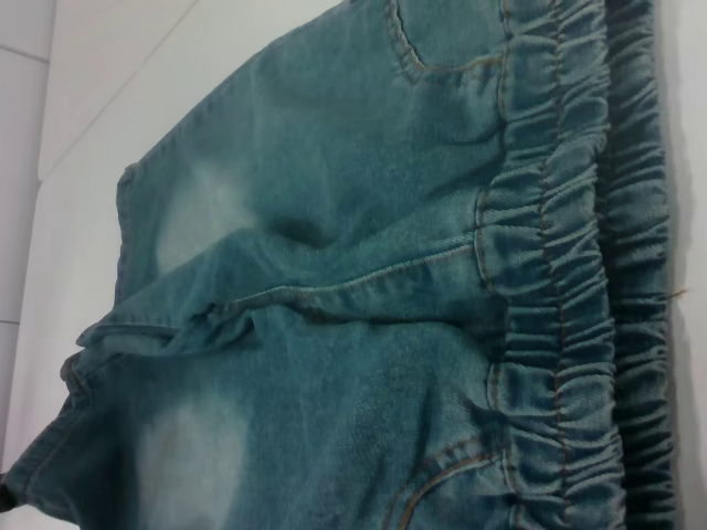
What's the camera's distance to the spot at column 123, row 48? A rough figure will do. Roughly 73 centimeters.
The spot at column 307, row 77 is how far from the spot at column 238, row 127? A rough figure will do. roughly 9 centimeters
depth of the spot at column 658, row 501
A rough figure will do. Somewhere near 20 centimeters.
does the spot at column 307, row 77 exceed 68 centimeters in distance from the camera no
